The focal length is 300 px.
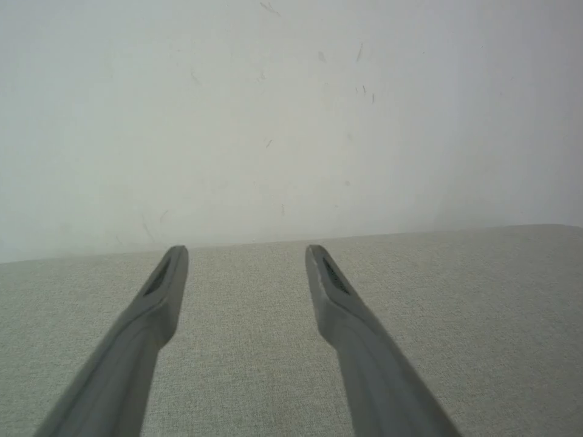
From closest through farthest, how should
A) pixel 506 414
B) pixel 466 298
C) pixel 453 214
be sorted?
pixel 506 414
pixel 466 298
pixel 453 214

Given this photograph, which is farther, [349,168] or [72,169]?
[349,168]

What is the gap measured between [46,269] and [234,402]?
1.078 feet

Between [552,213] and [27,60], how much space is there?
3.489 feet

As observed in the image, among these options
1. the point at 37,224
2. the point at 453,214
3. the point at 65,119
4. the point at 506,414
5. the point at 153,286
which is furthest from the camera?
the point at 453,214

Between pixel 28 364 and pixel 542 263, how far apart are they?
21.86 inches

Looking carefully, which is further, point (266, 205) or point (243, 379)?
point (266, 205)

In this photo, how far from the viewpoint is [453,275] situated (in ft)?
1.193

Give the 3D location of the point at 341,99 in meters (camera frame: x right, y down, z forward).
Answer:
(0.080, -0.193, 0.494)

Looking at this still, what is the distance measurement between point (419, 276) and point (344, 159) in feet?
0.855

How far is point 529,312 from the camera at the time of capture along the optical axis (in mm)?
309

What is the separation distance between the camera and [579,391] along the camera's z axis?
9.26 inches

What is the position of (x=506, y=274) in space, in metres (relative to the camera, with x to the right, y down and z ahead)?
(0.245, 0.064, 0.368)

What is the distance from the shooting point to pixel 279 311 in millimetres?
296

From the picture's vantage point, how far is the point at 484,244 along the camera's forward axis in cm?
43.7

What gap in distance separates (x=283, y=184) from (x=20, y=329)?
16.26 inches

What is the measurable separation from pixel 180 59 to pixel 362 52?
27.6cm

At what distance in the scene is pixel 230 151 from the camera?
19.26 inches

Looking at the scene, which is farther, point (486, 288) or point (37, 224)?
point (37, 224)

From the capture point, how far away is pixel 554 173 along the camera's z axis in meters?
0.688

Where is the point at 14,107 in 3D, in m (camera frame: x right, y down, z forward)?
(-0.401, -0.162, 0.379)

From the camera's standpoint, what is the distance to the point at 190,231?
0.547 meters

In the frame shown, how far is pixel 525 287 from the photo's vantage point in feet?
1.133
